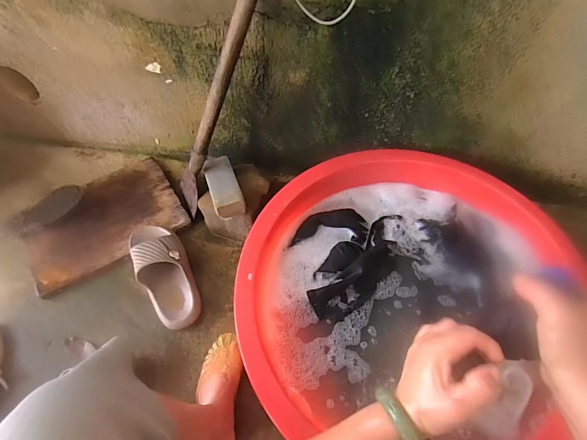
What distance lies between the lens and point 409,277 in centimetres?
68.9

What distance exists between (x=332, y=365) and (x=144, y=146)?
81.0cm

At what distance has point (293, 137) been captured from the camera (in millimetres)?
874

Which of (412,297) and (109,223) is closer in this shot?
(412,297)

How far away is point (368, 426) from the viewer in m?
0.290

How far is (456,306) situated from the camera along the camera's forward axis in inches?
25.44

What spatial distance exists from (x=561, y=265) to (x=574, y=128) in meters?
0.314

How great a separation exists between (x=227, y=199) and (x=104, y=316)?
38.9cm

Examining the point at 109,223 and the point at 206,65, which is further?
the point at 109,223

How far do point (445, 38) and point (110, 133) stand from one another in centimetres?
89.7

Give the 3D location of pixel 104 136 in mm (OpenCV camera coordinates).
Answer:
(-548, -242, 991)

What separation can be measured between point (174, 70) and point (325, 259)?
0.550 metres

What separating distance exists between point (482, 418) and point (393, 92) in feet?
2.145

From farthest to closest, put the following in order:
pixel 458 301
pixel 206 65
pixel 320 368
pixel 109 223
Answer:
pixel 109 223
pixel 206 65
pixel 458 301
pixel 320 368

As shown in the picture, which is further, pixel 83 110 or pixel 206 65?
pixel 83 110

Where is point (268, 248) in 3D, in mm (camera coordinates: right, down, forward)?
(-50, 59, 687)

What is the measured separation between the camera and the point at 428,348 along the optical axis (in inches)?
11.59

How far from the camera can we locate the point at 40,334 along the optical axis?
75.3cm

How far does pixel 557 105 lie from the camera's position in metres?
0.666

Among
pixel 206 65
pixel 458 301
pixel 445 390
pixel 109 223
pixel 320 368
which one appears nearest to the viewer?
pixel 445 390

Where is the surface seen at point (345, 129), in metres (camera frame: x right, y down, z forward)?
(0.133, -0.226, 0.819)

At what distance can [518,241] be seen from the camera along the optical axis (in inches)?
27.35

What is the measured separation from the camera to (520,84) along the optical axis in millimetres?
644
